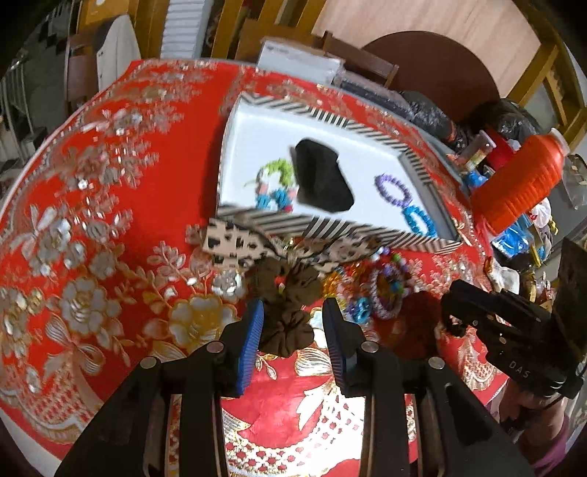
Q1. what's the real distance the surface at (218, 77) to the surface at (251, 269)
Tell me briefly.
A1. roughly 0.443 m

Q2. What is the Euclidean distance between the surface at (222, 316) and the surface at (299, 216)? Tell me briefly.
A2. 0.098 m

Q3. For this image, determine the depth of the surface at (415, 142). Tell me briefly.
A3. The surface at (415, 142) sits about 0.528 m away.

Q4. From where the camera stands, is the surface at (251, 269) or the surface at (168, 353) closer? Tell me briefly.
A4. Pretty sure it's the surface at (168, 353).

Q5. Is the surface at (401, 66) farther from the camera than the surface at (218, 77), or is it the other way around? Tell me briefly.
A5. The surface at (401, 66) is further away.

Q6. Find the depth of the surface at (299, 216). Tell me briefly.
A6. Around 0.179 m.

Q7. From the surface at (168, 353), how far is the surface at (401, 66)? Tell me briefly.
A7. 1.405 m

